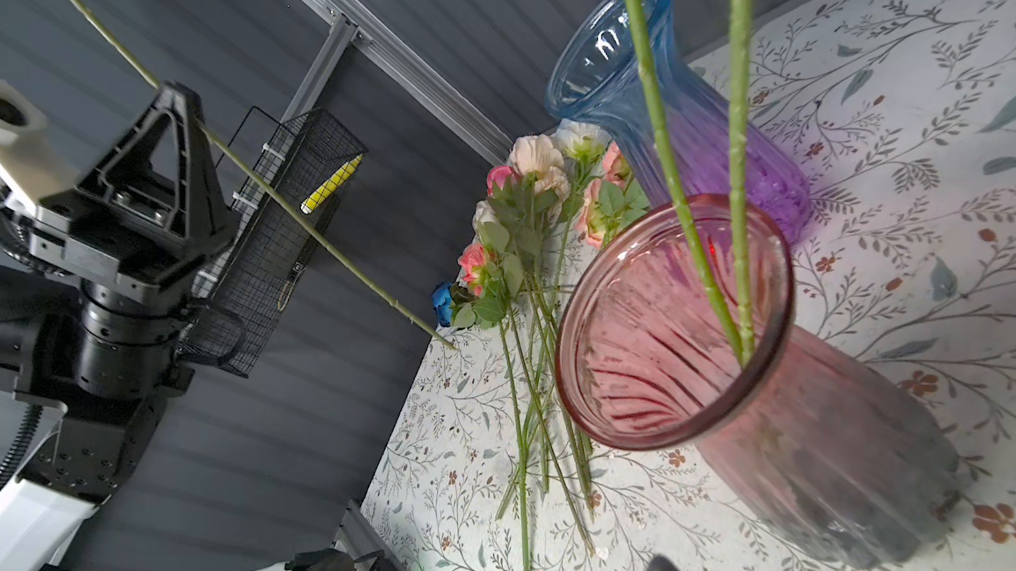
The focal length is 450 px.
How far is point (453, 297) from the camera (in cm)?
78.5
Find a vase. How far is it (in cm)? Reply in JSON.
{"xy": [824, 447], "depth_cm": 18.8}
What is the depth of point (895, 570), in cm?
24.6
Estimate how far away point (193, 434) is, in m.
0.70
